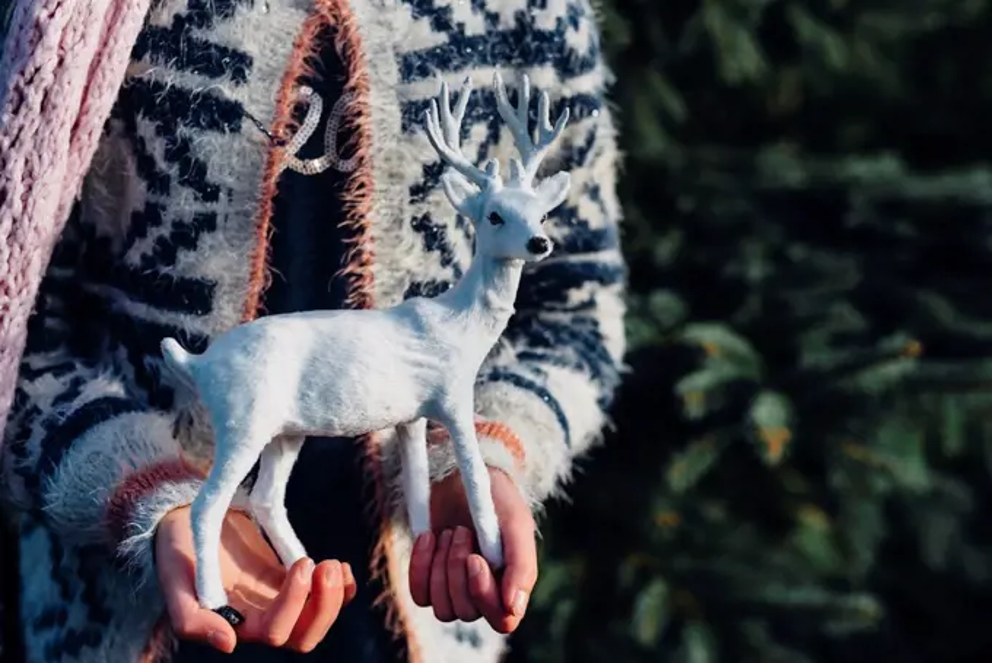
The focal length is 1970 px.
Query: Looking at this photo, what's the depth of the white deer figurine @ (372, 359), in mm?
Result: 1068 millimetres
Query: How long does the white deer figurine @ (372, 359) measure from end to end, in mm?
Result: 330 millimetres
